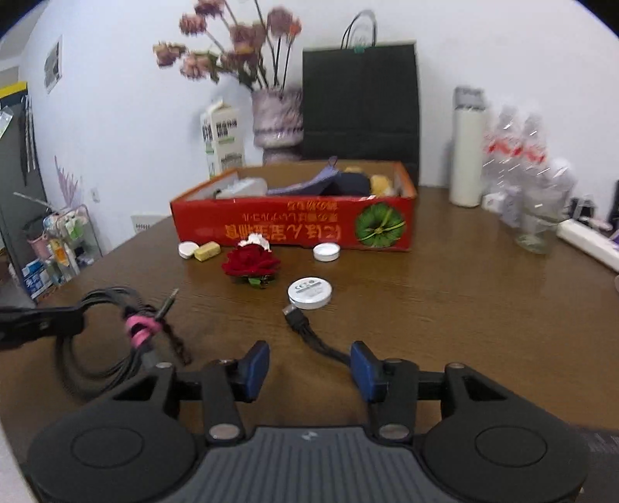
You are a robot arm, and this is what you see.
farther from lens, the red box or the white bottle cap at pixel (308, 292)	the red box
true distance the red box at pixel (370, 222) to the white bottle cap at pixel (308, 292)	5 inches
